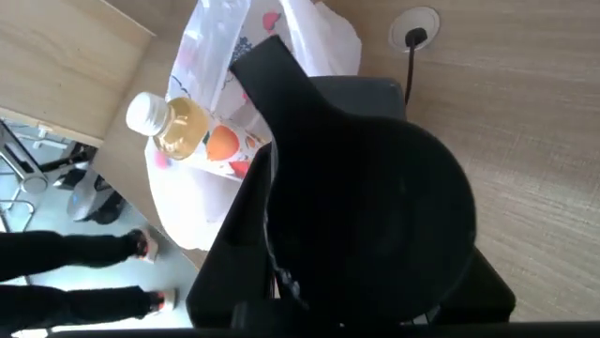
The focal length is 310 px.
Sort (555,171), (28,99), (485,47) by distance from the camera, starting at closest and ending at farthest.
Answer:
(555,171) → (485,47) → (28,99)

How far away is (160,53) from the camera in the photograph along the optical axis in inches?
25.32

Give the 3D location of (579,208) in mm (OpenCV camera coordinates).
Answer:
(218, 33, 235)

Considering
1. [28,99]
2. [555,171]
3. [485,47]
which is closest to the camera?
[555,171]

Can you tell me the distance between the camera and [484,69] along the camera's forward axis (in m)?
0.302

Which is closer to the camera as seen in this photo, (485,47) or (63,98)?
(485,47)

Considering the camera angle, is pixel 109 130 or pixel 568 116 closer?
pixel 568 116

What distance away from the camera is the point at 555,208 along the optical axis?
0.242 m

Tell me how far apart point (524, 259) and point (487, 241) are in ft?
0.092

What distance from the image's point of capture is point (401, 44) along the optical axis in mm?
359

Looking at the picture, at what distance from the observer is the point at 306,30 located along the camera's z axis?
0.324m

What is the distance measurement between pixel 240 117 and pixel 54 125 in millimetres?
454

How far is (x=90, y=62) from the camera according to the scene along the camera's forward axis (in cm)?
61.7

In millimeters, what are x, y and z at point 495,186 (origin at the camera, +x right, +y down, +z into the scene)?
(173, 17, 267)

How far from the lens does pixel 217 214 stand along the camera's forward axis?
0.385 metres

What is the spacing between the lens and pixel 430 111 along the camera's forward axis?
31.7 centimetres

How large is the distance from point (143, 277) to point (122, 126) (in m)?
1.255

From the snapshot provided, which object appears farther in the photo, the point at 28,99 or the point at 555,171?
the point at 28,99

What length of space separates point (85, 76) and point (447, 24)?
66.7 cm

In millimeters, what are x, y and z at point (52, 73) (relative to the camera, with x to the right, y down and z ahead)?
(-474, -180, 583)

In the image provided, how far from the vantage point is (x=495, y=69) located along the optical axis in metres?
0.297

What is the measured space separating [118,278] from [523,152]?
1.988m

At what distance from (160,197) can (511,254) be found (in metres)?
0.358
